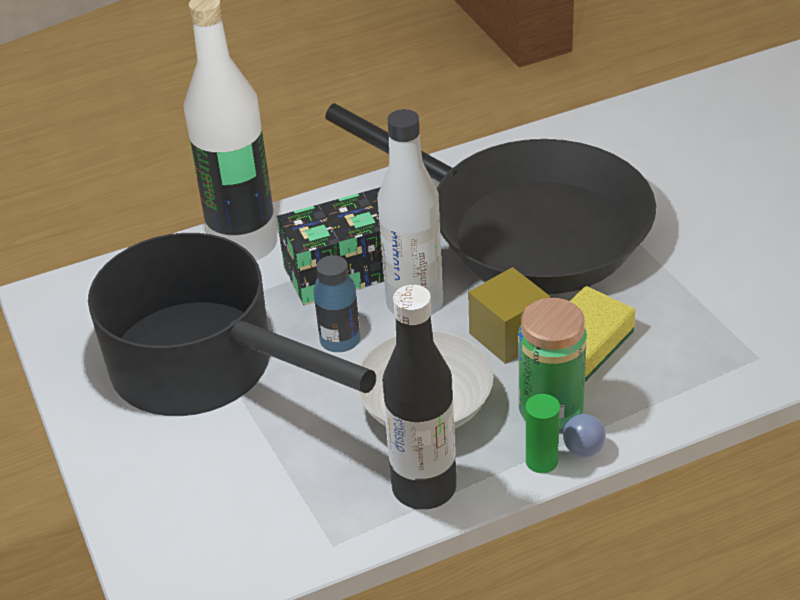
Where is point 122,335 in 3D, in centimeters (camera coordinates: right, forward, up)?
(-28.7, 149.3, -3.7)

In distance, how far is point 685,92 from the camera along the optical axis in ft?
5.825

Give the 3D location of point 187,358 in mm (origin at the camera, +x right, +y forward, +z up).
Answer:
(-200, 1357, -55)

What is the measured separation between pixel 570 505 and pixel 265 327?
0.348 meters

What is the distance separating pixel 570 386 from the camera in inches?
52.30

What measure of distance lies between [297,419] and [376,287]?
203 millimetres

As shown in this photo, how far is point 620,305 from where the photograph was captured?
1.447 metres

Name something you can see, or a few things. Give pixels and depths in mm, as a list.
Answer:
- jar [553,355]: 1298 mm
- ball [584,435]: 1315 mm

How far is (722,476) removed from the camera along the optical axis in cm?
247.0

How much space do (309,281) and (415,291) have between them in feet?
1.117

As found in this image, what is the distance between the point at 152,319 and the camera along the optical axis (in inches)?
59.48

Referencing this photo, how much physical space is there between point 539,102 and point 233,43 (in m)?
0.803

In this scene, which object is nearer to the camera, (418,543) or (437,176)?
(418,543)

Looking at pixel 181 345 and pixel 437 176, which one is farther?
pixel 437 176

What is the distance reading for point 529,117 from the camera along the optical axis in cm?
329.2

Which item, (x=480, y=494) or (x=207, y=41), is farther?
(x=207, y=41)

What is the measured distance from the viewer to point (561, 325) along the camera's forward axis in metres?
1.299

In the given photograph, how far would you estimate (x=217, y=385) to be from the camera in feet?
4.573
